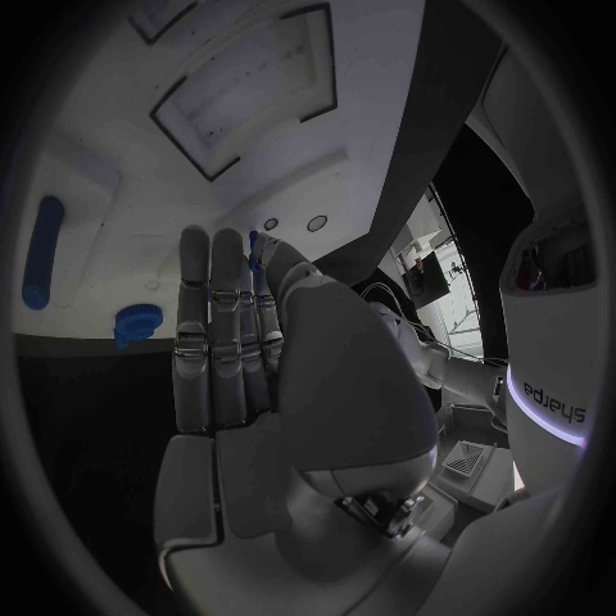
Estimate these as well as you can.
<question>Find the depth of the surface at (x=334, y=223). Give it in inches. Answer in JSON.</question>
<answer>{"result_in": 7.3}</answer>
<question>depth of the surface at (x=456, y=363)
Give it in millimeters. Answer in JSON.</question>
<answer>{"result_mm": 382}</answer>
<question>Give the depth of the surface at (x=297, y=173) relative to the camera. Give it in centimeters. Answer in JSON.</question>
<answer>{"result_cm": 10.5}</answer>
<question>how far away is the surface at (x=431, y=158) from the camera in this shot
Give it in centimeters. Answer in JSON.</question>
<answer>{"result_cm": 13.5}</answer>
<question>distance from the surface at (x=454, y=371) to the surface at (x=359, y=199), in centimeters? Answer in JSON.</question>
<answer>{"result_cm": 49.8}</answer>
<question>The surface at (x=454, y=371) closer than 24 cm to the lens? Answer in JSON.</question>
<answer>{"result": false}</answer>
